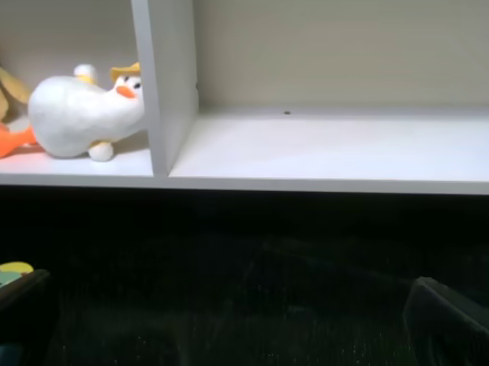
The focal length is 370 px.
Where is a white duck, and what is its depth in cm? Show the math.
Position in the image: (84, 117)
Opposite edges: (59, 76), (63, 156)
Span in the image = sqrt((63 - 59)^2 + (156 - 76)^2) = 80 px
Actual span ≈ 7.6 cm
Distance = focal length * actual span / span in the image = 370 * 7.6 / 80 = 35.1 cm
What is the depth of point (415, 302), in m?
0.09
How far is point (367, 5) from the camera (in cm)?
41.8
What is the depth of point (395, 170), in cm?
31.6
